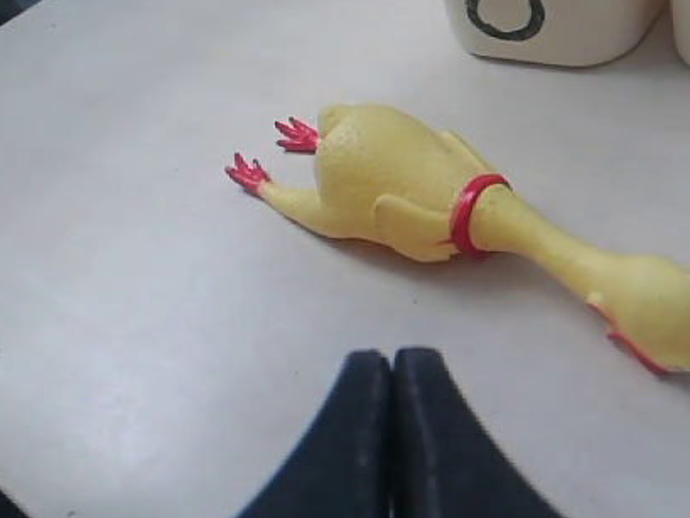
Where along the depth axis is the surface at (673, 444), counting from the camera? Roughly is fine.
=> about 38 centimeters
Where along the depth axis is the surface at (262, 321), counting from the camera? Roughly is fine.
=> about 51 centimeters
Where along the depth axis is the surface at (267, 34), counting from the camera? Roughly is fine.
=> about 78 centimeters
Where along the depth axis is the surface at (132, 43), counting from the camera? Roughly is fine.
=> about 85 centimeters
